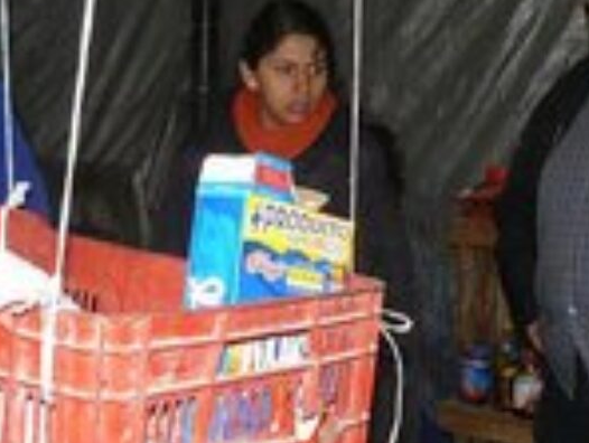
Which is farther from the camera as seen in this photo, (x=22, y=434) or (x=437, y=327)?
(x=437, y=327)

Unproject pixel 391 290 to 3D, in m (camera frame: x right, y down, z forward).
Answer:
(0.19, 0.13, 2.52)

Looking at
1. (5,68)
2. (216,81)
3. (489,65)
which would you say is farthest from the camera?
(216,81)

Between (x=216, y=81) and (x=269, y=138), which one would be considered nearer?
(x=269, y=138)

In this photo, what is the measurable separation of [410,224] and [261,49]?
5.19 feet

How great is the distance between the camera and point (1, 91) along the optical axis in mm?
1389

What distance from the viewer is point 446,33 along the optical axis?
154 inches

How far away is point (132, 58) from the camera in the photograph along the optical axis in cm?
447

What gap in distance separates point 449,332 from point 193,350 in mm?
3261

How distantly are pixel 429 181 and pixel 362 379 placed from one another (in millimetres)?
3113

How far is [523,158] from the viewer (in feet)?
7.78

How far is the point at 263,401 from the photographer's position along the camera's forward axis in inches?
33.3

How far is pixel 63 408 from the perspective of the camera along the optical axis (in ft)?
2.45

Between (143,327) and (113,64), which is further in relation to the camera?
(113,64)

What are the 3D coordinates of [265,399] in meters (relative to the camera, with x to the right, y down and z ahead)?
(-0.02, 0.12, 0.85)

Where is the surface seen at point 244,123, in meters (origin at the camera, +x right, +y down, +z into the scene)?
(-0.10, -0.20, 2.61)

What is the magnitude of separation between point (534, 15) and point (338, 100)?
4.04 ft

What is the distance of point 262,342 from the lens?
2.72 ft

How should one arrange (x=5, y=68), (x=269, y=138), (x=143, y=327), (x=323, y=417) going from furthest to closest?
1. (x=269, y=138)
2. (x=5, y=68)
3. (x=323, y=417)
4. (x=143, y=327)

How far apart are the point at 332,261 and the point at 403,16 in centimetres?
321

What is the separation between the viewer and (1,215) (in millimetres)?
1220

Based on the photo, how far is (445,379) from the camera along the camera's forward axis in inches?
158

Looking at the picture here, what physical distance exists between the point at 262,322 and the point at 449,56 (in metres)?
3.19
